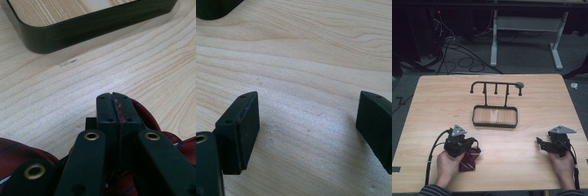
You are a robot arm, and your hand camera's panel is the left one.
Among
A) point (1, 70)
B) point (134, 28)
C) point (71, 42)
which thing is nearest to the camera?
point (1, 70)

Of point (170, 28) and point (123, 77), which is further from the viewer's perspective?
point (170, 28)

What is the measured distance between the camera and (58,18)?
0.176 meters

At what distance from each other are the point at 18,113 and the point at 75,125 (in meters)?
0.044

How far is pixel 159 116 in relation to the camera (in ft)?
0.498

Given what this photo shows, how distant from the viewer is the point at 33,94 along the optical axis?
0.142 m

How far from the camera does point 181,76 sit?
0.178 meters

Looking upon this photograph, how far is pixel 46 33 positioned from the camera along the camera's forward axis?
143 mm

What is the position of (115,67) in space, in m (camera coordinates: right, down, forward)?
(0.017, -0.029, 0.169)

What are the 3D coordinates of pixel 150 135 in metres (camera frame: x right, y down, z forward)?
(0.022, 0.016, 0.075)

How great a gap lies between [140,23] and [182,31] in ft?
0.175

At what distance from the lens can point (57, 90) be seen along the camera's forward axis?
0.147 m

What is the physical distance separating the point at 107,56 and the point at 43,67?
0.061 meters

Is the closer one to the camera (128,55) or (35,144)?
(35,144)

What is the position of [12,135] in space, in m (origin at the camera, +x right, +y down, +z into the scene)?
(-0.061, 0.027, 0.124)

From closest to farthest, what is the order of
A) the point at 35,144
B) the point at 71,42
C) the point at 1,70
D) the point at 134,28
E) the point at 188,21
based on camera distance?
the point at 35,144, the point at 1,70, the point at 71,42, the point at 134,28, the point at 188,21

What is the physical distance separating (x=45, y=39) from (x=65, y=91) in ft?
0.155

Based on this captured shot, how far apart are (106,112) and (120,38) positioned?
0.123 metres

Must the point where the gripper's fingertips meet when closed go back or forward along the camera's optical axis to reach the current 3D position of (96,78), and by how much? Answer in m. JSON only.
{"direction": "forward", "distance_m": 0.046}

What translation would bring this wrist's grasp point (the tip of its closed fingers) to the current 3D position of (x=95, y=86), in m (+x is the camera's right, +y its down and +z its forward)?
(-0.010, -0.017, 0.041)

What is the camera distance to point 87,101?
0.481 ft

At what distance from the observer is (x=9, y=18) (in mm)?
175

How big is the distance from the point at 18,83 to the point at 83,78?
54 millimetres

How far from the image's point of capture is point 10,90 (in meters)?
0.140

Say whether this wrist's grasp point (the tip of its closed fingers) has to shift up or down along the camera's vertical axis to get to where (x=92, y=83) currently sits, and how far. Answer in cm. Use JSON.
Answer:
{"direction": "up", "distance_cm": 2.1}

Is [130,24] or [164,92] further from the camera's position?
[130,24]

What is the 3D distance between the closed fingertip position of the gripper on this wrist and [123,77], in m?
0.060
